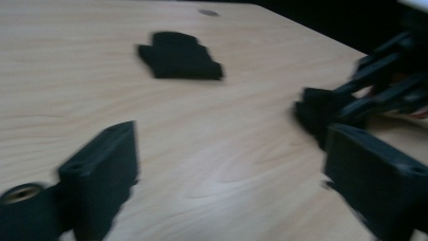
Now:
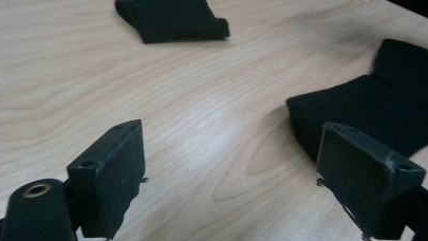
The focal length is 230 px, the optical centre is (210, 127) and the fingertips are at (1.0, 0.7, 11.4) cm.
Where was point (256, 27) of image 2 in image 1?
[250, 72]
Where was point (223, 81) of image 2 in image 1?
[215, 111]
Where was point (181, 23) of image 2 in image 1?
[185, 64]
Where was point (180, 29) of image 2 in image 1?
[183, 68]
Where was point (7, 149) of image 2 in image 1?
[36, 143]
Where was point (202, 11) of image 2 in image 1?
[203, 56]
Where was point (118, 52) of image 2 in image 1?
[133, 83]
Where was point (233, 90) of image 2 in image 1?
[221, 118]
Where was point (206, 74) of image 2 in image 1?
[200, 104]
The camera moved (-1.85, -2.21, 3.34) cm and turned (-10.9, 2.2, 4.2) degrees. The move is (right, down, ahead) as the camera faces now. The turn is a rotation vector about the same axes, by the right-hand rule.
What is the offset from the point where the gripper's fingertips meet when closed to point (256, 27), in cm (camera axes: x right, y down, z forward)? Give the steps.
Same point in image 1: (250, 72)
Lens distortion: small
With the camera's turn undone = (250, 72) rotated by (10.9, -2.2, -4.2) degrees = (237, 21)
Parallax in x = 237 − 256 = -19 px
Pixels from centre = 237 − 210 = 27 px
Depth = (focal length × move right − pixels from centre × move ahead) / parallax = (230 × (-1.85) − 27 × 3.34) / (-19) = (-425.5 − 90.18) / (-19) = -515.68 / (-19) = 27.1 cm
Right of the camera = (x − centre x) × depth / focal length = (256 − 210) × 27.1 / 230 = 5.4 cm
Down from the camera = (y − centre y) × depth / focal length = (27 − 127) × 27.1 / 230 = -11.8 cm
From the fingertips = (right, down, depth) − fingertips = (5.4, -11.8, 27.1) − (1.0, 0.7, 11.4) = (4.4, -12.5, 15.7) cm
Between the fingers? no
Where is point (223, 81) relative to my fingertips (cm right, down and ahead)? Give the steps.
Same point in image 1: (215, 111)
Lens distortion: small
With the camera's turn undone = (215, 111) rotated by (10.9, -2.2, -4.2) degrees = (203, 66)
Parallax in x = 203 − 223 = -20 px
Pixels from centre = 203 − 210 = -7 px
Depth = (focal length × move right − pixels from centre × move ahead) / parallax = (230 × (-1.85) − (-7) × 3.34) / (-20) = (-425.5 − (-23.38)) / (-20) = -402.12 / (-20) = 20.1 cm
Right of the camera = (x − centre x) × depth / focal length = (223 − 210) × 20.1 / 230 = 1.1 cm
Down from the camera = (y − centre y) × depth / focal length = (81 − 127) × 20.1 / 230 = -4.0 cm
From the fingertips = (right, down, depth) − fingertips = (1.1, -4.0, 20.1) − (1.0, 0.7, 11.4) = (0.1, -4.7, 8.7) cm
Between the fingers? no
